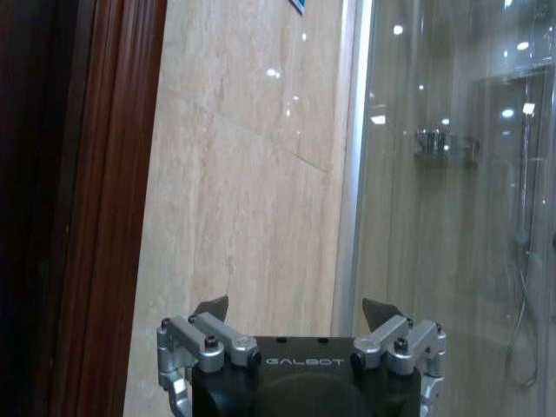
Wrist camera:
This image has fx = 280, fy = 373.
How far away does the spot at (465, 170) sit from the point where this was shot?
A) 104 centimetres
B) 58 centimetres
B
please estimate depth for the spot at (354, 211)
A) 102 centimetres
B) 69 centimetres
B
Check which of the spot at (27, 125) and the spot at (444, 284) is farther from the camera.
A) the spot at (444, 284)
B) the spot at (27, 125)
A
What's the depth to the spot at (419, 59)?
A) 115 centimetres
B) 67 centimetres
B
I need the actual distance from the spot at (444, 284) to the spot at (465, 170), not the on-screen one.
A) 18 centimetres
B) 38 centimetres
A
